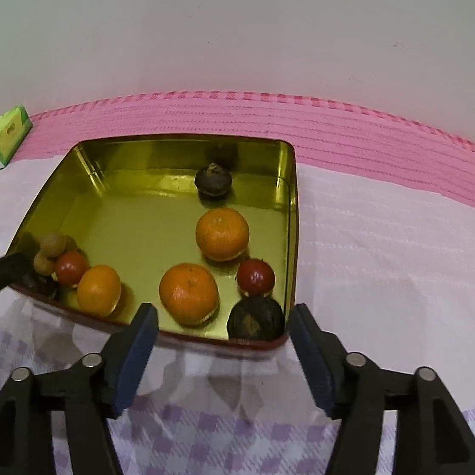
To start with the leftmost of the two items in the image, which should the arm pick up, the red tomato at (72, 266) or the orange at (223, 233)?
the red tomato

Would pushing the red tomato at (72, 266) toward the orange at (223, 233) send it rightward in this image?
yes

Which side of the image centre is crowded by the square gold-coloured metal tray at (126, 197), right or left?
left

